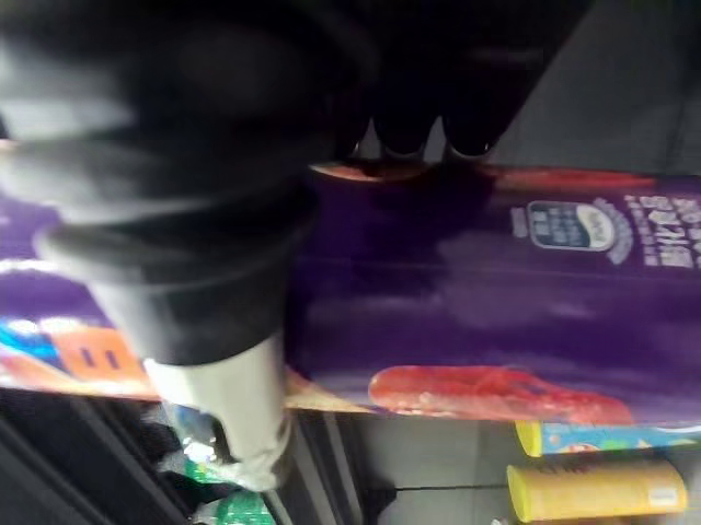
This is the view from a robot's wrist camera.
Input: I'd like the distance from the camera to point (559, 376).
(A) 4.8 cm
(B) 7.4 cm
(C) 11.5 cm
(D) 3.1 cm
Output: (B) 7.4 cm
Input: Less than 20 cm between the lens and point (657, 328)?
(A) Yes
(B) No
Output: (A) Yes
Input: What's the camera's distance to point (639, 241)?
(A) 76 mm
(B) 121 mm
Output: (A) 76 mm
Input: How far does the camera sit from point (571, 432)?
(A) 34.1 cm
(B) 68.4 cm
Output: (A) 34.1 cm
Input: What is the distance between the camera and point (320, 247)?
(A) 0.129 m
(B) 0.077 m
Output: (B) 0.077 m
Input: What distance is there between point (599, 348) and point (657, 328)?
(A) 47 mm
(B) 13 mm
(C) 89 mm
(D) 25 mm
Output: (B) 13 mm
